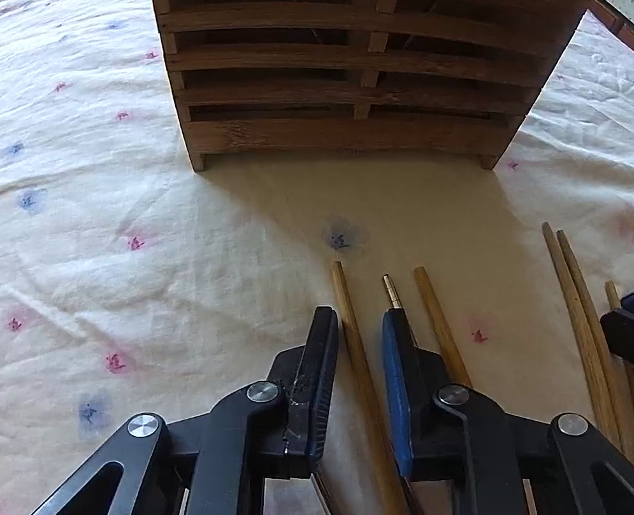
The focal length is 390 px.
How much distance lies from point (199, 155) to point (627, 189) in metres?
0.231

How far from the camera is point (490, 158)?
16.7cm

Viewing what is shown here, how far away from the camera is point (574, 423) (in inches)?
2.56

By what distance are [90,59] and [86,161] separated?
92 millimetres

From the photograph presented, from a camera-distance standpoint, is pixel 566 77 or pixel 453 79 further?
pixel 566 77

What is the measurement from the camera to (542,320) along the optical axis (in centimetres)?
13.5

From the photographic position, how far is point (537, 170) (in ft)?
0.570

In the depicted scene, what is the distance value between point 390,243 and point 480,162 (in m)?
0.068

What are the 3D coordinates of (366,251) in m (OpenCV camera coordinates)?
(0.018, -0.002, 0.144)

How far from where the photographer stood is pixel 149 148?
160mm

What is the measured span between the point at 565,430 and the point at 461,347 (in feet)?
0.212

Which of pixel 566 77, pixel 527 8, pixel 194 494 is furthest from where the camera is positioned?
pixel 566 77

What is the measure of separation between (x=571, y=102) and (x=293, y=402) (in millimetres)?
253

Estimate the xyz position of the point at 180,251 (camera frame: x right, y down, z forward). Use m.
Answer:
(-0.050, -0.001, 0.138)

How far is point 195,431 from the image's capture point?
77 millimetres

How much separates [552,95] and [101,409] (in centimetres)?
29.1

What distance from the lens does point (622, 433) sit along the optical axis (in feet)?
0.362

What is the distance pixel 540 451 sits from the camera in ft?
0.212

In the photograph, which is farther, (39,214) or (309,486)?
(39,214)

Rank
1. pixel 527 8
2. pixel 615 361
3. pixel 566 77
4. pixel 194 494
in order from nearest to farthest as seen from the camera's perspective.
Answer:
pixel 194 494, pixel 527 8, pixel 615 361, pixel 566 77

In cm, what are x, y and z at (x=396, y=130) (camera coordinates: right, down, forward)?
(3.1, -5.0, 14.9)

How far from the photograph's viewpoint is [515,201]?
16.2cm

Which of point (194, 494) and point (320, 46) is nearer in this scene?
point (194, 494)
